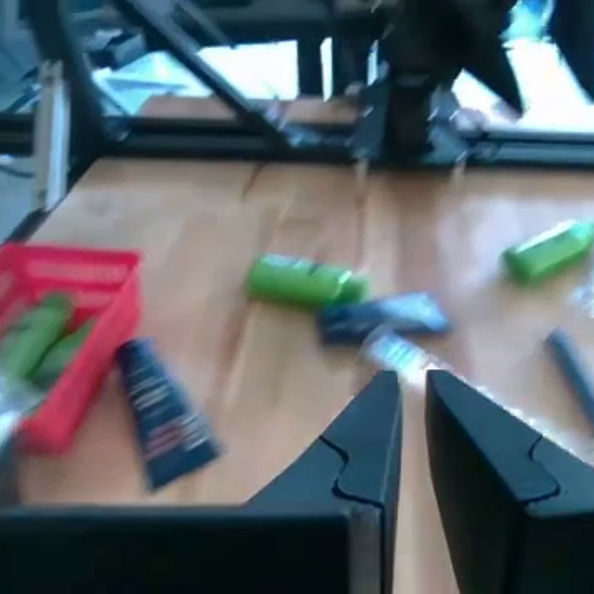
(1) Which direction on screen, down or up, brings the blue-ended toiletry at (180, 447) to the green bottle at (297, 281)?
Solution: up
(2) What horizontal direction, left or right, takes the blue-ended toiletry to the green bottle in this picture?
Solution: right
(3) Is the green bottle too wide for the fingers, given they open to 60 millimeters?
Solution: no
